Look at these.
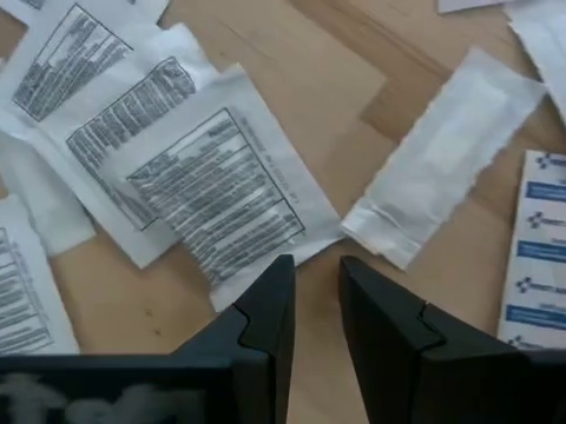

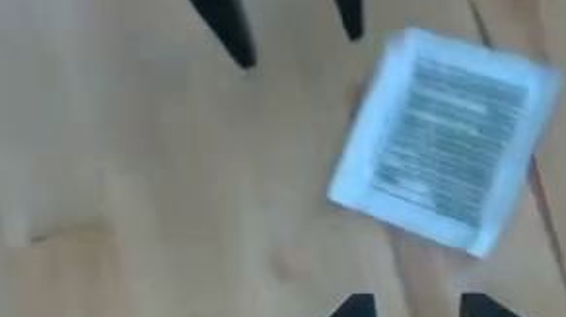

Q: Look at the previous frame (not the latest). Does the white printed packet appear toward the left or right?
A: right
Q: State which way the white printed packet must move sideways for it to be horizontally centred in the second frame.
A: left
